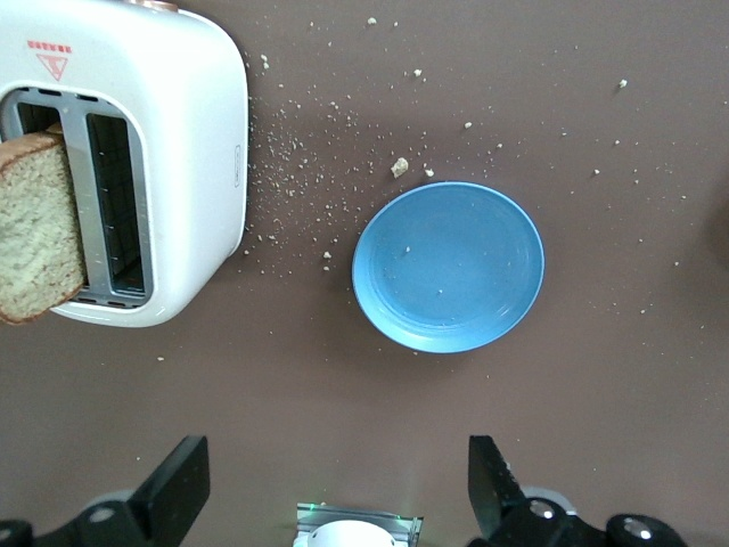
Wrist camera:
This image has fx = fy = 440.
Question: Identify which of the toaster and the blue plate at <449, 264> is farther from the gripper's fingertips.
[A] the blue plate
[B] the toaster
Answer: A

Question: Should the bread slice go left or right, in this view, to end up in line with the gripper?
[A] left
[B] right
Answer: B

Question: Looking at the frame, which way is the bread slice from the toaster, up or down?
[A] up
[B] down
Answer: B

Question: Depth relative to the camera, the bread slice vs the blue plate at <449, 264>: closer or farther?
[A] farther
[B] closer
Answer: B

